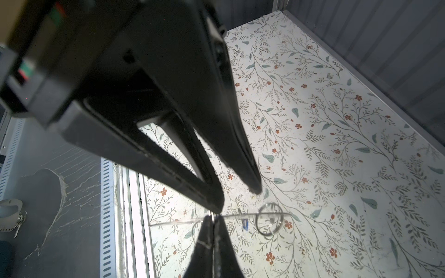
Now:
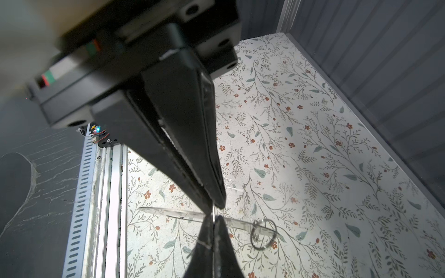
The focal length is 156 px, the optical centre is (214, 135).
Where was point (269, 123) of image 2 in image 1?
[273, 108]
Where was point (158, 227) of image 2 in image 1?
[177, 220]
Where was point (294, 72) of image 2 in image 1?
[295, 50]
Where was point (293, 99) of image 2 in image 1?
[296, 79]
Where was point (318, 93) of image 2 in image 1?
[322, 68]
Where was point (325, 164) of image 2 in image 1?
[335, 140]
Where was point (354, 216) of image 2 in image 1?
[369, 189]
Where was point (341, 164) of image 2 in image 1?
[352, 138]
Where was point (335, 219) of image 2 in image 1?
[349, 194]
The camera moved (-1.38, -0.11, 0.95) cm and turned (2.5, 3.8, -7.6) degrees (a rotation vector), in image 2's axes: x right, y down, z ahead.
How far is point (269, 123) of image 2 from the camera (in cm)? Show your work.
In image 1: (273, 108)
Lens distortion: small
With the camera's turn undone = (273, 108) rotated by (-2.5, -3.8, 7.6) degrees = (264, 123)
Parallax in x = 264 - 269 = -5 px, too small to triangulate
Depth: about 48.8 cm
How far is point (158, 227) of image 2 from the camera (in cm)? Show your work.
In image 1: (177, 220)
Lens distortion: small, but non-square pixels can throw off triangulation
Depth: about 36.3 cm
